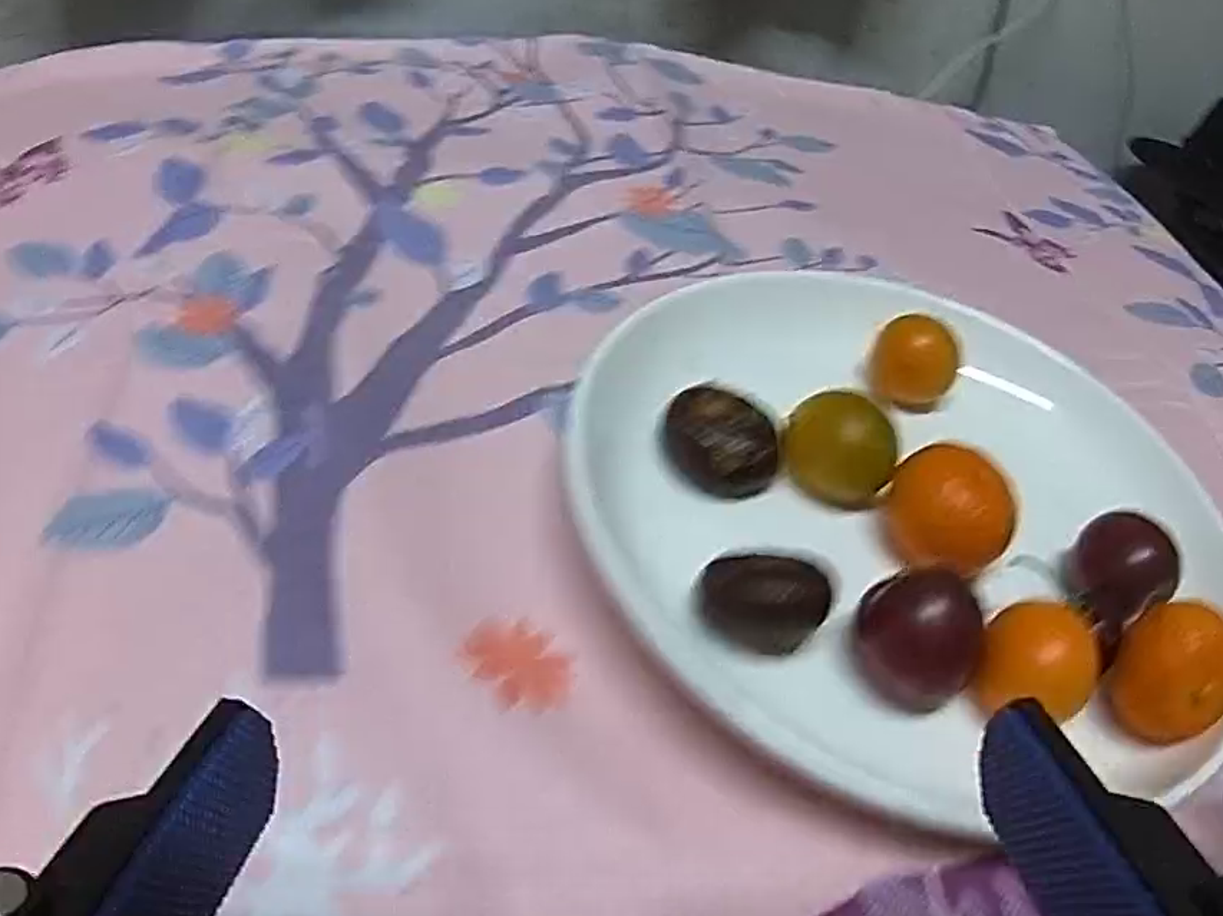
Which way should the white plate seen at (1071, 446) be pushed to move it toward the middle of the photo, left or right? Format: JSON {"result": "left"}
Tapping the pink tree-print cloth seen at (164, 387) on its left edge sends it which way, toward the centre or away from the centre of the image? Format: JSON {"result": "toward the centre"}
